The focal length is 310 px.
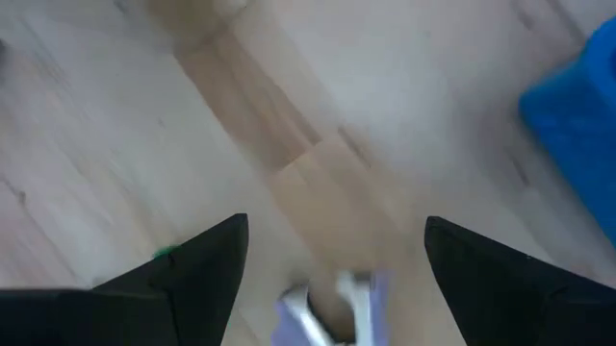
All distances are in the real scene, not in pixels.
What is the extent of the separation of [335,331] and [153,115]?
4.73 inches

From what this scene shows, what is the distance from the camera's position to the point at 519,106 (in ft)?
0.380

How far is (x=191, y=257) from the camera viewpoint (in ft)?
0.237

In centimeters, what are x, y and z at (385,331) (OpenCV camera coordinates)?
(3.2, 6.5, 13.0)

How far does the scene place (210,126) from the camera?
0.130m

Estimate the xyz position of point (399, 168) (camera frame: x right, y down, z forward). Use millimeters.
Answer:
(36, -3, 124)

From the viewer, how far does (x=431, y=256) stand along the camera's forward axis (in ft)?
0.327

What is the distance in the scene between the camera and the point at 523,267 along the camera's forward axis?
0.217 ft

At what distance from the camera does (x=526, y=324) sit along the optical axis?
62 millimetres

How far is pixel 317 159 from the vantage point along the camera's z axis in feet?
0.416

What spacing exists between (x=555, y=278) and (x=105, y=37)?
0.567 feet

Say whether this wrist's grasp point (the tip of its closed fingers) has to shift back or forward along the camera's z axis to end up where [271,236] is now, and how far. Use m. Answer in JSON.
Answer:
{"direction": "forward", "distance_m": 0.022}

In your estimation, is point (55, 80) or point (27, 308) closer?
point (27, 308)

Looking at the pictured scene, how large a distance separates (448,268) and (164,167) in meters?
0.116

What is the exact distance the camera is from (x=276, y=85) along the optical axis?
12.6cm

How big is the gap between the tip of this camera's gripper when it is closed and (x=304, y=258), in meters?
0.030

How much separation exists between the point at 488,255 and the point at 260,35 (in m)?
0.110

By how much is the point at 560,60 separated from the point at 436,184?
2.49 inches

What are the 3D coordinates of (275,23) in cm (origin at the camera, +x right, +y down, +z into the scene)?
(-1.3, -6.0, 12.4)

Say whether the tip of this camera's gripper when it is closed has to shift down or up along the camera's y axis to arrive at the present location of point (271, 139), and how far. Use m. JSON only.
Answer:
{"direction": "up", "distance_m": 0.033}

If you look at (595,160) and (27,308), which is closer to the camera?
(27,308)

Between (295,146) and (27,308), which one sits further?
(295,146)

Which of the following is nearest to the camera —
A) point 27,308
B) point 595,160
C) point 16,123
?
point 27,308

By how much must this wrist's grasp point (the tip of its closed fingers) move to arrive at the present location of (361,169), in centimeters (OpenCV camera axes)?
(1.0, -2.1, 1.6)

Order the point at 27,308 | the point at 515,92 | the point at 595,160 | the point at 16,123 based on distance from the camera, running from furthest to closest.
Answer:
the point at 16,123
the point at 515,92
the point at 595,160
the point at 27,308

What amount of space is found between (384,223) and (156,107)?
107 mm

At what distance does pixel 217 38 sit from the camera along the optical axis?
0.416 ft
